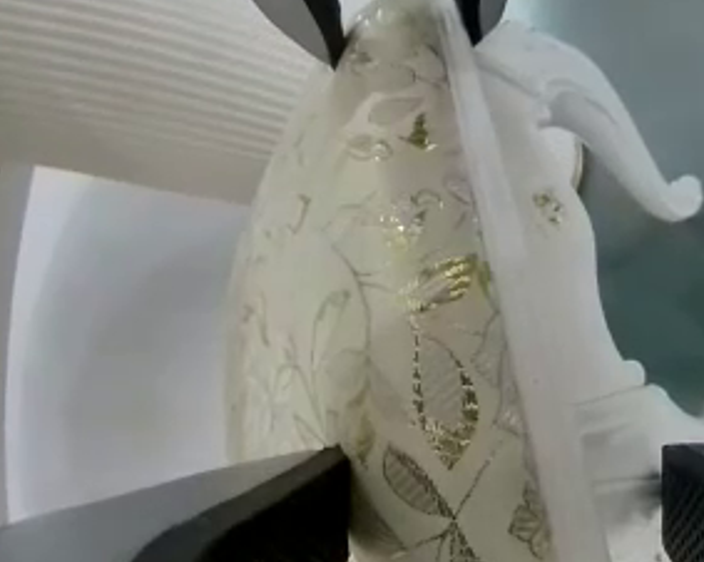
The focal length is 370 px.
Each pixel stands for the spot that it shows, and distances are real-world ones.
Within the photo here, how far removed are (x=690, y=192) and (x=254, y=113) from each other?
1.447ft

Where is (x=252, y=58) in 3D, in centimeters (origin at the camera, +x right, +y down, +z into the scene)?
(-10.0, -19.5, 32.6)

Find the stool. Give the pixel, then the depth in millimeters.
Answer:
(441, 354), 75 millimeters

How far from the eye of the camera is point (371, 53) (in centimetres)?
12.8

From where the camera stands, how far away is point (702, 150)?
27.4cm

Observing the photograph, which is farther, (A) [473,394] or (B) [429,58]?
(B) [429,58]

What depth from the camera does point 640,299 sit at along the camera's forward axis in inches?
13.30

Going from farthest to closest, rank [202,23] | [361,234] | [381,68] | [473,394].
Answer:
[202,23]
[381,68]
[361,234]
[473,394]

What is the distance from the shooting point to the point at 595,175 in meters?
0.415

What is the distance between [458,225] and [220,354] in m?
0.659

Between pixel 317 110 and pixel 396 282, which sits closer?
pixel 396 282

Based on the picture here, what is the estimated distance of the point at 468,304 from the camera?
75 millimetres

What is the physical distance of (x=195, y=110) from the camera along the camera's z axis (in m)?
0.341

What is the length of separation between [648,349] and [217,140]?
49.7 centimetres

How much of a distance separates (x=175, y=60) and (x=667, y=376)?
571 millimetres

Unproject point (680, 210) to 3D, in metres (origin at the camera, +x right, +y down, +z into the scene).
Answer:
(0.315, -0.072, 0.271)

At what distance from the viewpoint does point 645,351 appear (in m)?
0.325

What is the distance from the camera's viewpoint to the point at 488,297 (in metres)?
0.074
